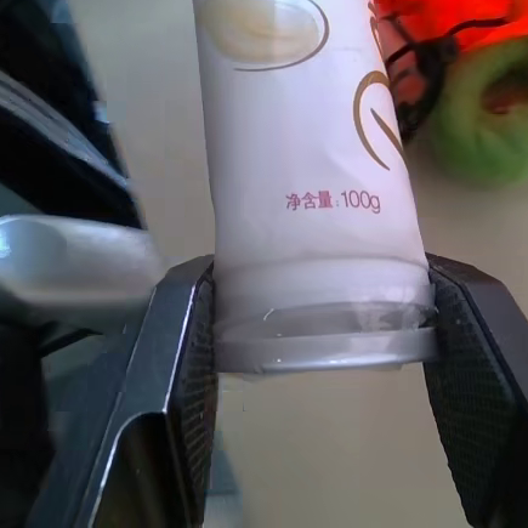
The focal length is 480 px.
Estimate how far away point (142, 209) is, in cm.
22.2
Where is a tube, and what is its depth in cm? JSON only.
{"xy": [300, 128], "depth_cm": 8.7}
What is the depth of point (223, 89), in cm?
9.6
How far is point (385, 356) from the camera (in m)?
0.072
